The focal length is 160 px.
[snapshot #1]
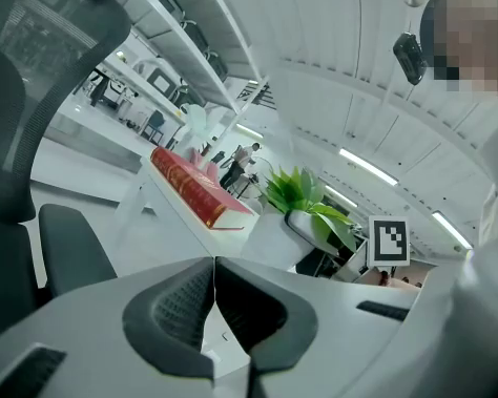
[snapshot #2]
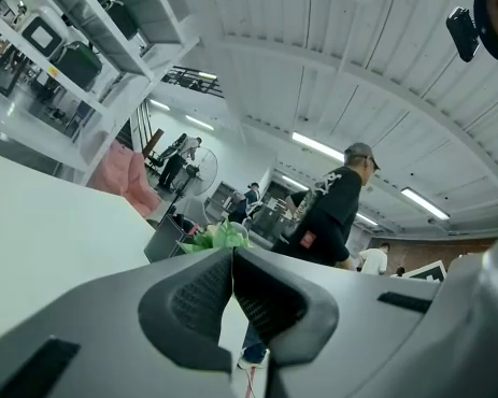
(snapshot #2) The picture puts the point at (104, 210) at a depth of 39 cm.
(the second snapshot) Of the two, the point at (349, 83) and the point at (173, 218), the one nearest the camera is the point at (173, 218).
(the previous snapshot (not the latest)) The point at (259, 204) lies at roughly 252 cm from the camera.
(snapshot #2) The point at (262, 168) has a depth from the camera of 432 cm.
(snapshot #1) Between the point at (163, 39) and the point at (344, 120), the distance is 314 cm.
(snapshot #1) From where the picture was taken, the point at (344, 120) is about 269 cm away.
